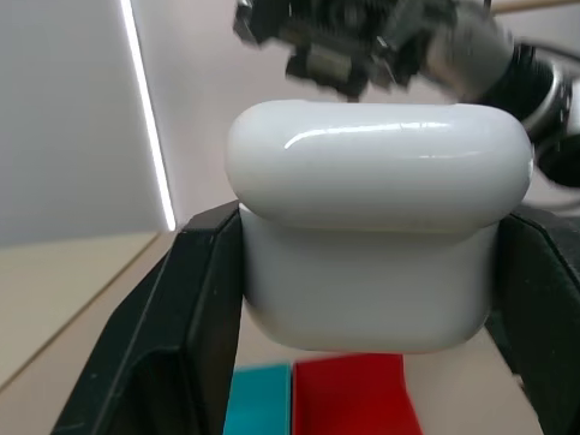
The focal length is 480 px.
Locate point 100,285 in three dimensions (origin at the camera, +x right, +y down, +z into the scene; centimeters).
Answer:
(-22.0, 7.8, 57.0)

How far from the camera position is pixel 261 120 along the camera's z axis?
78 millimetres

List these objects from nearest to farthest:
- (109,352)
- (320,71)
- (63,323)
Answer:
(109,352)
(320,71)
(63,323)

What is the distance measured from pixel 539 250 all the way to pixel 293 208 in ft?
0.132

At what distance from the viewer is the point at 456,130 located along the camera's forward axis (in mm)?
72

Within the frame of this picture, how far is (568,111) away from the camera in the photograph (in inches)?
11.88

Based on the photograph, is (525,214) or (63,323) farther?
(63,323)

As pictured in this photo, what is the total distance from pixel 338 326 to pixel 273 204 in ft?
0.096

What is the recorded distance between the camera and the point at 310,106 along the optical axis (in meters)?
0.079

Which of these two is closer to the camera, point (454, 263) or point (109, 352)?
point (109, 352)

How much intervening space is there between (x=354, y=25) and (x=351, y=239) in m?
0.140

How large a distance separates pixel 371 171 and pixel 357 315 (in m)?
0.031

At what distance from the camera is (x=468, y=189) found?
0.074 meters

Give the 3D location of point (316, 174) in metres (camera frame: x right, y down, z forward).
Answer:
(0.004, -0.007, 0.076)

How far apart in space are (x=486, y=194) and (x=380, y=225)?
0.059ft

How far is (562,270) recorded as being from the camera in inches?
2.64

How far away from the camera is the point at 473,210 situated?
7.6 cm

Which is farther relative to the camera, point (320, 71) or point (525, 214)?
point (320, 71)

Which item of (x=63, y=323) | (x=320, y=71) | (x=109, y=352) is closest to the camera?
(x=109, y=352)

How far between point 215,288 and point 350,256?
0.027 m

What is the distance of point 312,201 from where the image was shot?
3.06 inches

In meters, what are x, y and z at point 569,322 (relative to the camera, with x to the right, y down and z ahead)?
(0.039, 0.015, 0.064)

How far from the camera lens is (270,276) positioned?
92 millimetres
